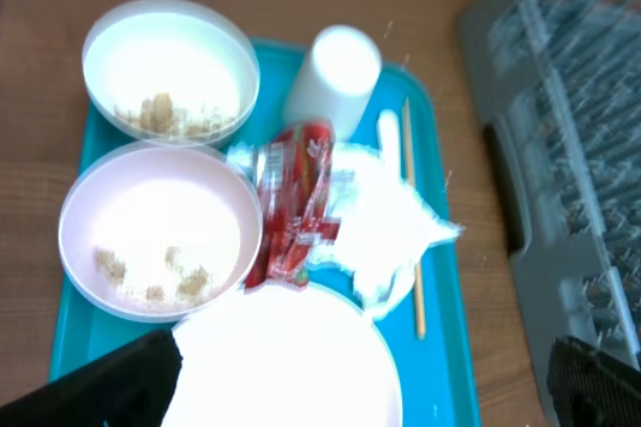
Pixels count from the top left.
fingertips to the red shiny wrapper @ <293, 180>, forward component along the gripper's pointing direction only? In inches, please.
Roughly 8.7 in.
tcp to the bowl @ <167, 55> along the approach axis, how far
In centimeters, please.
Roughly 25.5 cm.
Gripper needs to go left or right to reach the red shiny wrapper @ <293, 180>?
Left.
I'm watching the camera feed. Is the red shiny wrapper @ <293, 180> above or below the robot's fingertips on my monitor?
Above.
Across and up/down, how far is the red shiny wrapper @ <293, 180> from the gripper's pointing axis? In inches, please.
2.2 in left, 1.7 in down.
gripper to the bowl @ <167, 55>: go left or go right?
Left.
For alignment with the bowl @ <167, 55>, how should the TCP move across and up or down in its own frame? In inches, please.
6.1 in left, 1.9 in up.
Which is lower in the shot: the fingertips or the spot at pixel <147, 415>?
The spot at pixel <147, 415>.
